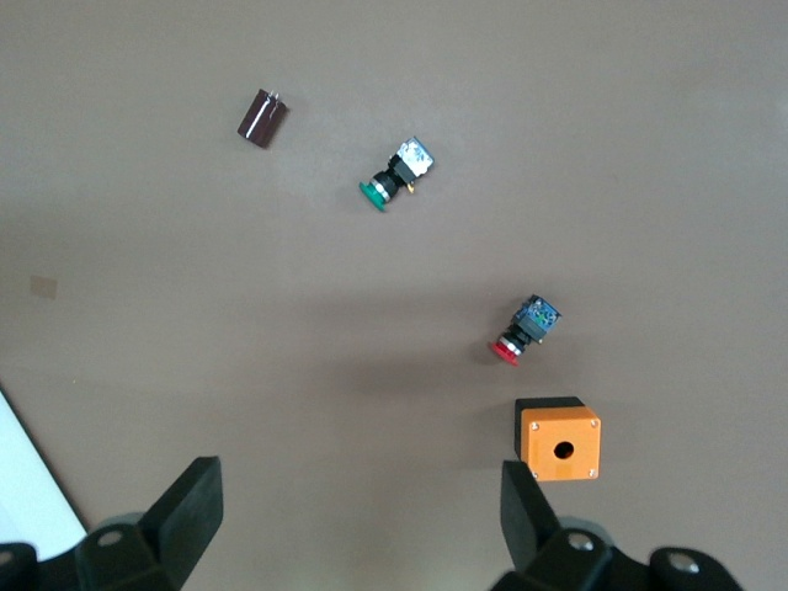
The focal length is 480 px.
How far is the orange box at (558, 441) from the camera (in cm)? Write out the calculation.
Actual size: about 8.9 cm
Edge pixels: (558, 398), (558, 479)
Size in the image = 479 - 398 = 81 px
Distance from the camera = focal length * actual size / size in the image = 480 * 8.9 / 81 = 52.7 cm
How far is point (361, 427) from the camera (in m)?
0.57
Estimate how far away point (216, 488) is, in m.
0.15
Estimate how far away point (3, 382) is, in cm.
56.2
